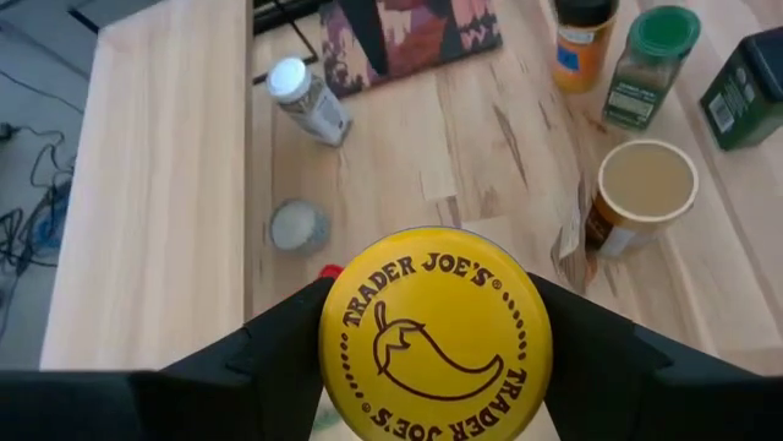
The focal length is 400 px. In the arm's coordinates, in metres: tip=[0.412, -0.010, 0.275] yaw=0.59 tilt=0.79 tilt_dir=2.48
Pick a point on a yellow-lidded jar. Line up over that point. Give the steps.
Yellow-lidded jar: pixel (436, 330)
Where the gripper would land: (431, 293)
Offset right in the picture ≈ 0.008 m
Offset up in the picture ≈ -0.014 m
Picture right, in the arm's axes = (cos(yaw), sin(yaw)) = (cos(0.59), sin(0.59)) = (0.831, 0.556)
Picture up, in the arm's axes = (-sin(yaw), cos(yaw)) = (-0.556, 0.831)
Move = offset right × picture right + offset up × picture up = 0.008 × (0.831, 0.556) + (-0.014) × (-0.556, 0.831) = (0.014, -0.007) m
Target = tip + move = (0.412, -0.010) + (0.014, -0.007) = (0.426, -0.017) m
Length of the move = √(0.014² + (-0.007)²) = 0.016 m
Lined up already (within 0.02 m)? 0.016 < 0.02, so yes
